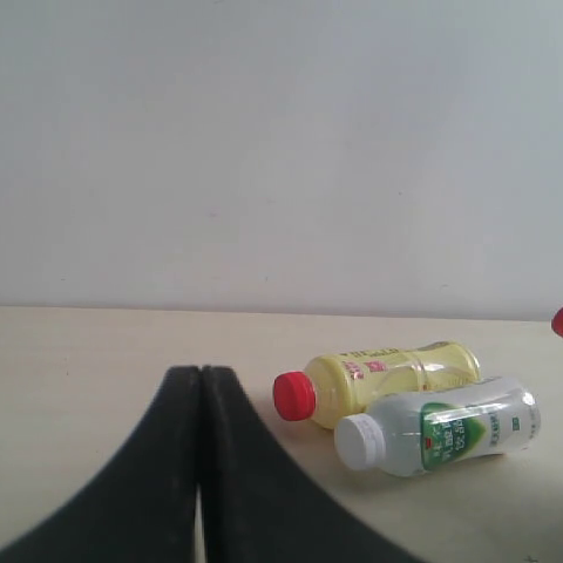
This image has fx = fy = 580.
Looking at the white bottle at (408,434) and the red cap at (293,395), which would measure shorter in length if you took a ruler to it?
=> The red cap
which way does the white bottle at (408,434) need to move to get to the red cap at (293,395)? left or right?
=> Left
Is the green label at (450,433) less wide than 20 millimeters? Write 1 for yes and 0 for no.
=> 0
Getting the green label to the yellow bottle at (338,384) means moving it which way on screen, right or left?
=> Left
